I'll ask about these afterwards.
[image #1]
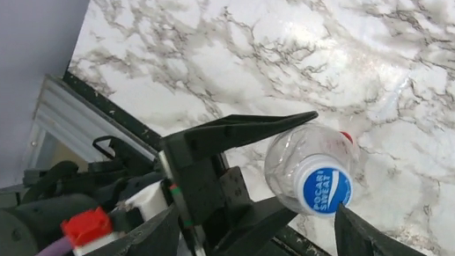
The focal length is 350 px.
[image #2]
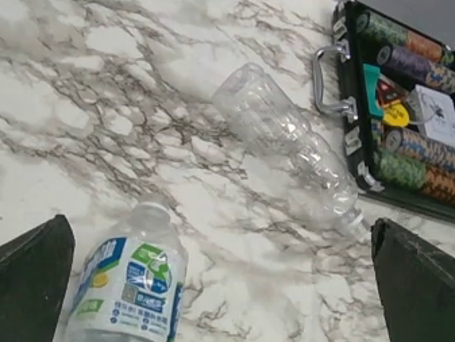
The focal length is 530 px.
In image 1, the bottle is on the right.
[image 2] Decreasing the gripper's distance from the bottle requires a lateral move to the left.
